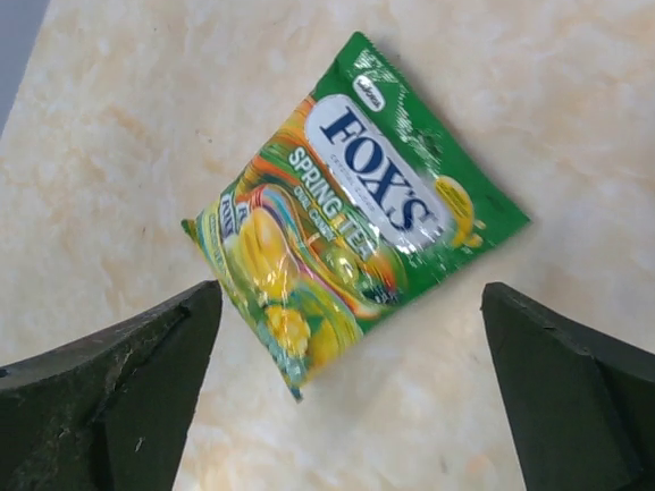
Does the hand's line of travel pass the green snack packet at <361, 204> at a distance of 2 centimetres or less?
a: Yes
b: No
b
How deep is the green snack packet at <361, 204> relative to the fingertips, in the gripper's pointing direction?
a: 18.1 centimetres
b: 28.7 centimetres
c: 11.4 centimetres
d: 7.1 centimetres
d
